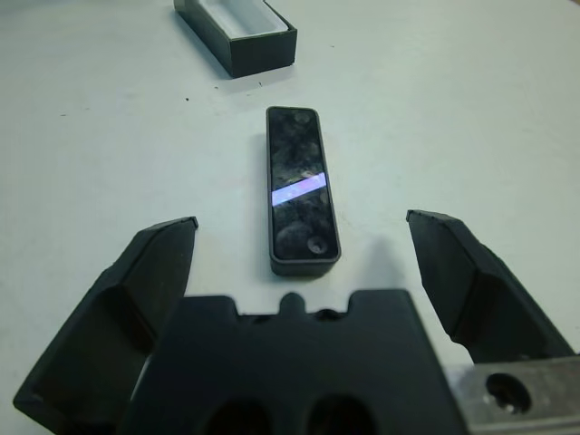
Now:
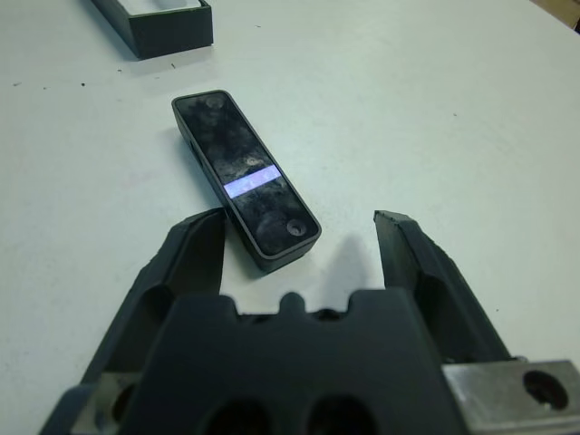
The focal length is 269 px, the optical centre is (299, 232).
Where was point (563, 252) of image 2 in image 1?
out of view
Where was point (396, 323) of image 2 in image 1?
on the gripper
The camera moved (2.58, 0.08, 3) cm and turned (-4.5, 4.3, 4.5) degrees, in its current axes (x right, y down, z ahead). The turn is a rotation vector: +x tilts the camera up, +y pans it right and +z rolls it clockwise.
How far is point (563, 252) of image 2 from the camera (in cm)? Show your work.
In image 1: out of view, so can't triangulate
Estimated depth ≈ 18.5 cm
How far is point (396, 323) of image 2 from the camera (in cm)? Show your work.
In image 1: it moves with the camera, so can't triangulate
Estimated depth ≈ 5.5 cm
